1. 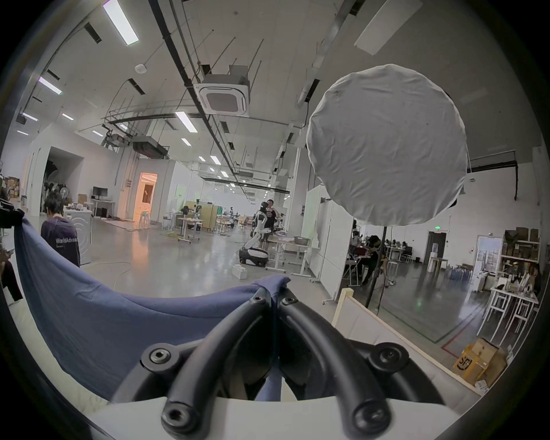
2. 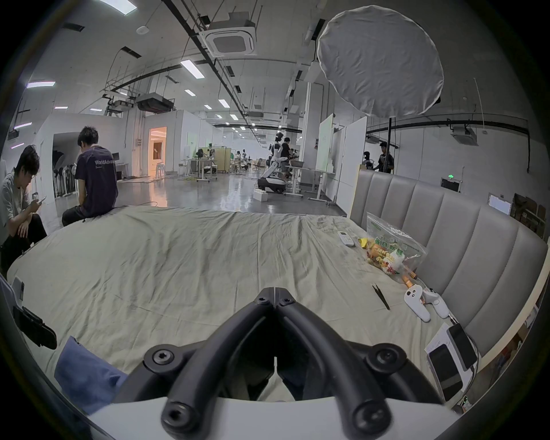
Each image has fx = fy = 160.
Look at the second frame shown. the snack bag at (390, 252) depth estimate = 0.46 meters
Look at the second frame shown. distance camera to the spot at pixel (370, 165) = 4.19 meters
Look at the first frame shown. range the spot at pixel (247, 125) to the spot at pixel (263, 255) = 5.20 meters
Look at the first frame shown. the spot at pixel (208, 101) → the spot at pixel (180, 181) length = 4.78 meters
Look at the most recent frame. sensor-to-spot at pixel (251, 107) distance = 6.31 meters
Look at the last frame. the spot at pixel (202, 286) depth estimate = 0.39 meters
